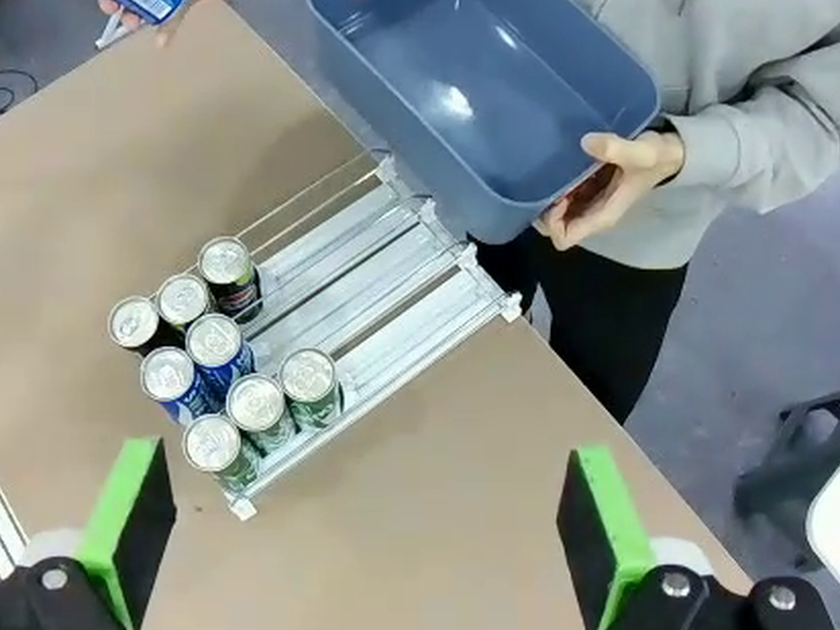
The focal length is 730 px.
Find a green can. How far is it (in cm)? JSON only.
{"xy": [310, 386], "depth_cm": 64.3}
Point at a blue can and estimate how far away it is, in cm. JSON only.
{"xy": [221, 351], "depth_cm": 65.7}
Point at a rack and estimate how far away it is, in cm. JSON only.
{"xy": [370, 284], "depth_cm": 82.9}
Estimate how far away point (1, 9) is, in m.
2.27
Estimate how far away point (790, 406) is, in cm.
162.0
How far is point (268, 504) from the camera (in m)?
0.73
